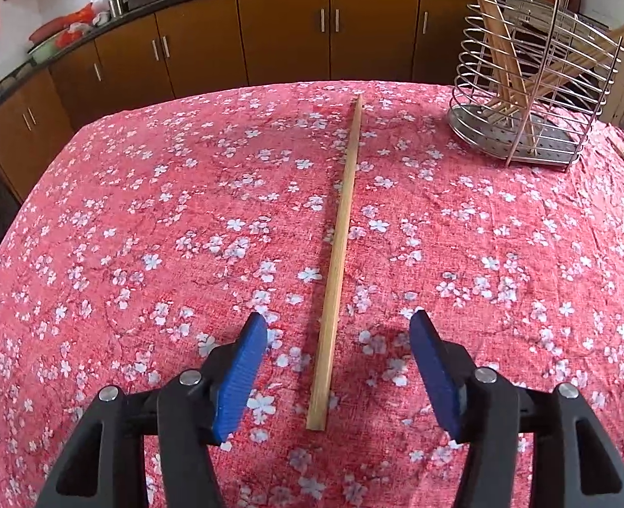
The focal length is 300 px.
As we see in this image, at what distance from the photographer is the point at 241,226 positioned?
164mm

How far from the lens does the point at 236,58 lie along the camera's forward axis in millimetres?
1067

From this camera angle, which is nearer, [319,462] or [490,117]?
[319,462]

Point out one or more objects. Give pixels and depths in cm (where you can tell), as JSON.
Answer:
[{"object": "wire utensil holder", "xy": [529, 88]}, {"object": "wooden chopstick", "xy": [343, 238], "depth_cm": 15.1}, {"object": "table", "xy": [147, 219], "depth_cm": 17.4}]

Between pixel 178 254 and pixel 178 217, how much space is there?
0.095 ft

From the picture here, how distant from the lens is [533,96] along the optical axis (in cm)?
13.8

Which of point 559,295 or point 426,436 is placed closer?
point 426,436

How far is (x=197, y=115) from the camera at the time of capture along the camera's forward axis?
25.4 centimetres

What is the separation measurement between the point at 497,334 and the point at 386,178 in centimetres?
11.5

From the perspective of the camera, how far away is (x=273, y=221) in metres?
0.164

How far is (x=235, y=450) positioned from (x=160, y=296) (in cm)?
8.3

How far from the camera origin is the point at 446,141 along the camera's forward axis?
0.205 meters

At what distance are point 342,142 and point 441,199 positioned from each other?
0.084m

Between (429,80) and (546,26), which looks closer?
(546,26)

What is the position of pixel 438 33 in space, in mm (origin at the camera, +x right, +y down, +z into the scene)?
(522, -952, 944)

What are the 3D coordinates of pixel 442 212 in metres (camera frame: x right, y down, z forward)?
(0.075, -0.024, 0.161)

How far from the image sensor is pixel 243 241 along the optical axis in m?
0.157

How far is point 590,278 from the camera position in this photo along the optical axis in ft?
0.403
